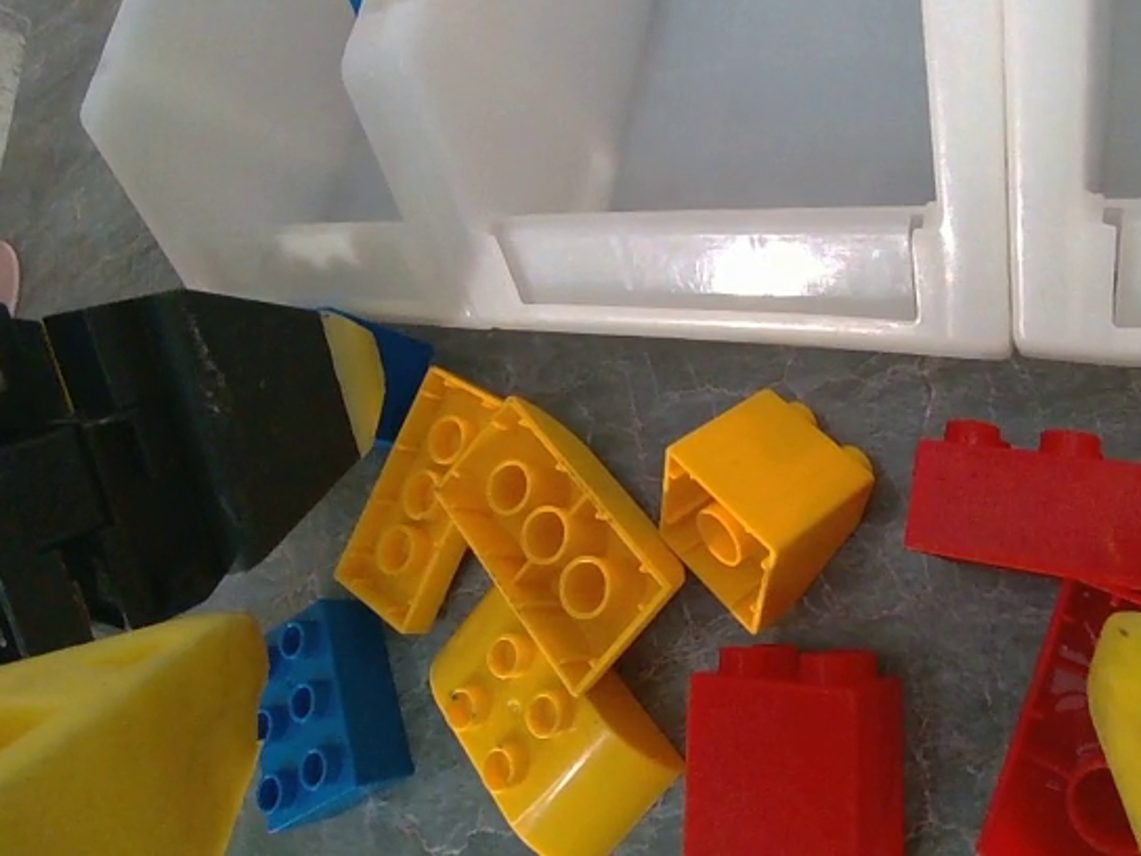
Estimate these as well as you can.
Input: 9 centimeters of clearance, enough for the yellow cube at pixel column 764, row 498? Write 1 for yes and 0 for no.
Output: 1
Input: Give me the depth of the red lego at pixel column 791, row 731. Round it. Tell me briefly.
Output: Approximately 14 centimeters.
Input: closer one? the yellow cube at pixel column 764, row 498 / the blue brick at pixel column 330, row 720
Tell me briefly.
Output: The yellow cube sits closer.
